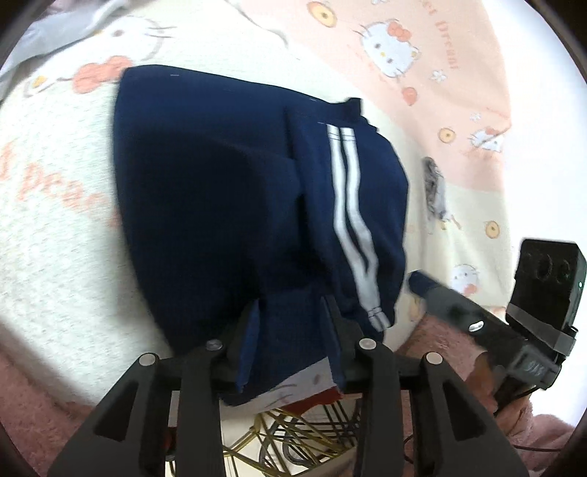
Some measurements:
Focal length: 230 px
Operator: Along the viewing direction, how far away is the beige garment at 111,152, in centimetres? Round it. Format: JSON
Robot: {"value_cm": null}
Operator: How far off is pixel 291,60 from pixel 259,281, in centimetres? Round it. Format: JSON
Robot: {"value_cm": 23}
